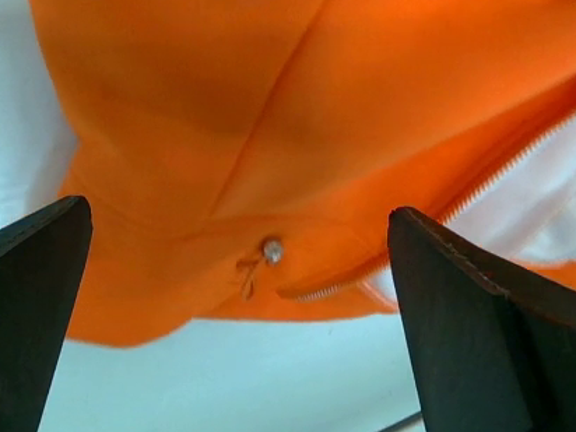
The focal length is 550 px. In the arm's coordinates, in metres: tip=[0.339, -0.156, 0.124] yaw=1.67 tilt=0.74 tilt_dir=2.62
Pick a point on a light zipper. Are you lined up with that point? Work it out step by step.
Light zipper: pixel (378, 264)
Spot straight below the gripper: (172, 160)
Offset right in the image ≈ 0.097 m
Offset up in the image ≈ -0.066 m
Image right, in the arm's axes = (cos(yaw), sin(yaw)) = (cos(1.67), sin(1.67)) = (-0.099, 0.995)
Image up, in the arm's axes = (-sin(yaw), cos(yaw)) = (-0.995, -0.099)
Move = offset right · image right + offset up · image up = 0.097 · (-0.099, 0.995) + (-0.066) · (-0.995, -0.099) = (0.056, 0.103) m
Goal = tip + move = (0.339, -0.156) + (0.056, 0.103) = (0.395, -0.053) m
Distance to move = √(0.056² + 0.103²) = 0.117 m
Lined up (within 0.02 m)? 0.117 ≥ 0.02, so no
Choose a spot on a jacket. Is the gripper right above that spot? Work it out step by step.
Jacket: pixel (316, 21)
Spot straight below the gripper: (172, 160)
Offset right in the image ≈ 0.042 m
Offset up in the image ≈ 0.048 m
Image right, in the arm's axes = (cos(yaw), sin(yaw)) = (cos(1.67), sin(1.67)) = (-0.099, 0.995)
Image up, in the arm's axes = (-sin(yaw), cos(yaw)) = (-0.995, -0.099)
Move = offset right · image right + offset up · image up = 0.042 · (-0.099, 0.995) + 0.048 · (-0.995, -0.099) = (-0.052, 0.037) m
Goal = tip + move = (0.339, -0.156) + (-0.052, 0.037) = (0.287, -0.119) m
Distance to move = √((-0.052)² + 0.037²) = 0.064 m
Lined up (within 0.02 m)? 0.064 ≥ 0.02, so no
